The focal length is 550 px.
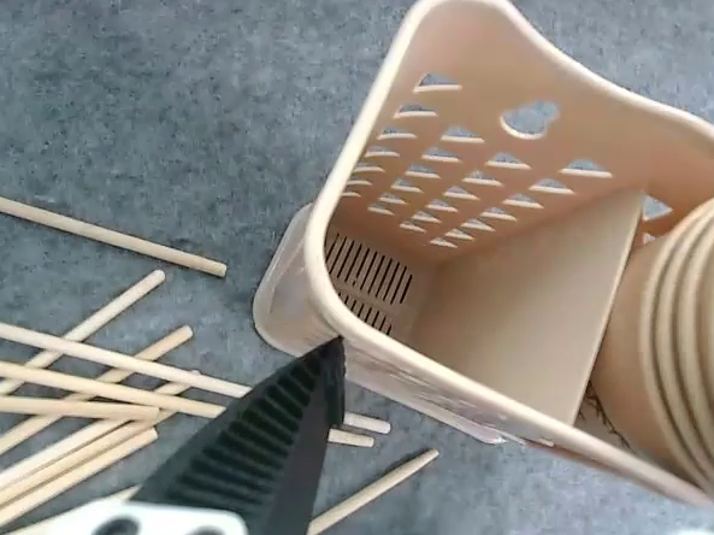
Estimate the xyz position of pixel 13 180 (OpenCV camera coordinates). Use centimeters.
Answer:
(-12.4, -3.1, 19.6)

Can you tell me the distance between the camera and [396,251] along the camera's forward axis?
0.249m

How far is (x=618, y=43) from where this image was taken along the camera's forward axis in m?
0.296

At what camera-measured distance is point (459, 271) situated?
0.763 ft

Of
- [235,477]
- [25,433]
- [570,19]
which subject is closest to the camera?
[235,477]

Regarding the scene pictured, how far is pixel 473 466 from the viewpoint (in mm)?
238

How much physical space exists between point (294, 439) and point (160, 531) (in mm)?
31

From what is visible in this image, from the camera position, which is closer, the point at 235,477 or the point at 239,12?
the point at 235,477

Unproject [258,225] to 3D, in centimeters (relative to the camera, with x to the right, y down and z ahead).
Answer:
(-4.0, -1.7, 22.1)

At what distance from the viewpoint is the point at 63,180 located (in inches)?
7.90

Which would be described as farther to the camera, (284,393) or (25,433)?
(25,433)

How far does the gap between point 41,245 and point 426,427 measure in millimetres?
167

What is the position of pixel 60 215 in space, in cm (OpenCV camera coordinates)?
(-10.9, -1.9, 20.1)

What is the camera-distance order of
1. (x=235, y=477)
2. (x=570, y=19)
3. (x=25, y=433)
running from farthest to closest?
1. (x=570, y=19)
2. (x=25, y=433)
3. (x=235, y=477)

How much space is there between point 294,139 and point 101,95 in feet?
0.243

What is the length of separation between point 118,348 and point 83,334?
0.013 meters

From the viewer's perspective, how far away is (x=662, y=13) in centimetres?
30.6

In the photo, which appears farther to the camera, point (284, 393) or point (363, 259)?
point (363, 259)

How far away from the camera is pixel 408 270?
25.0cm

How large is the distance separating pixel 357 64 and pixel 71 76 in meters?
0.113

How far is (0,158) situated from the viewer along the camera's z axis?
19.6 centimetres

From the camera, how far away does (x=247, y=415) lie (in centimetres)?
10.4

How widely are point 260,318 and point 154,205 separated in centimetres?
6.0
